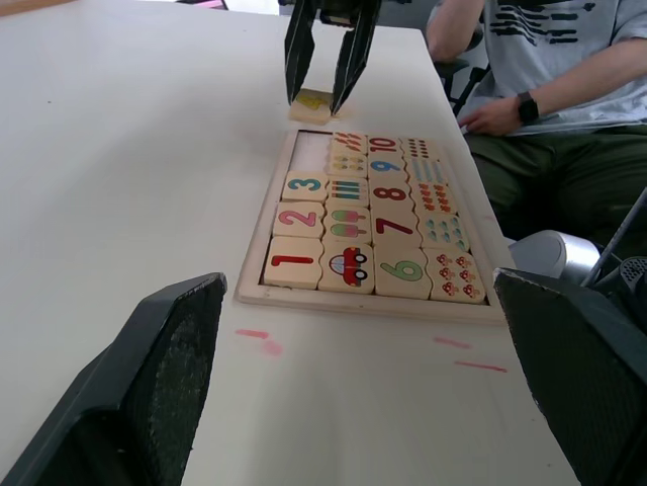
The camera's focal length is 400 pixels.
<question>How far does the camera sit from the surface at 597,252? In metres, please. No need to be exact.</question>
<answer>0.40</answer>
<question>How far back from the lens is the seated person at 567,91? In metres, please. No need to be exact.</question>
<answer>0.86</answer>
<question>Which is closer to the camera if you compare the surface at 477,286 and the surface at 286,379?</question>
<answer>surface at 286,379</answer>
